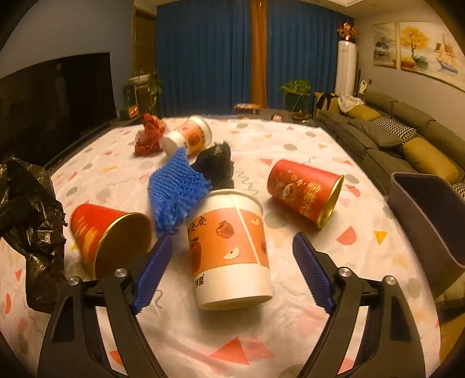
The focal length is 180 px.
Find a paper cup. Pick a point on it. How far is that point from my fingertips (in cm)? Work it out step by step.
Where the fingertips would meet: pixel (232, 239), depth: about 12.9 cm
Paper cup: pixel (225, 231), depth: about 11.8 cm
Forward = object depth - fingertip depth = 11.8 - 12.9 = -1.1 cm
Right of the fingertips: about -0.5 cm
Down from the fingertips: about -0.9 cm
Distance = sqrt(forward^2 + right^2 + down^2) = sqrt((-1.1)^2 + (-0.5)^2 + (-0.9)^2) = 1.5 cm
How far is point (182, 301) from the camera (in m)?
0.129
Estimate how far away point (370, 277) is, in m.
0.131
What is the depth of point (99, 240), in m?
0.096
